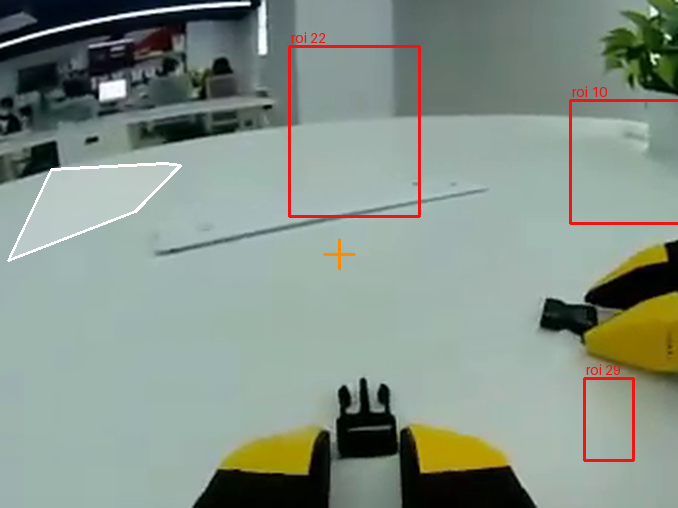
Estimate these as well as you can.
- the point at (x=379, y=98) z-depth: 2.962 m.
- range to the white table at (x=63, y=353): 0.170 m.
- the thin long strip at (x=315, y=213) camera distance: 0.330 m.
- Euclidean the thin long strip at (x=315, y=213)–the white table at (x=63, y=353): 0.217 m.
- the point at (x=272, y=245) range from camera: 0.282 m.
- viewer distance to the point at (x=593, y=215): 0.308 m.
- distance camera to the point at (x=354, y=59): 2.775 m.
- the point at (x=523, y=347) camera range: 0.165 m.
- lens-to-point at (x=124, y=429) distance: 0.130 m.
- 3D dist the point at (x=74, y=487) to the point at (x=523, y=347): 0.185 m.
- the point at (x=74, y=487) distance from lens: 0.101 m.
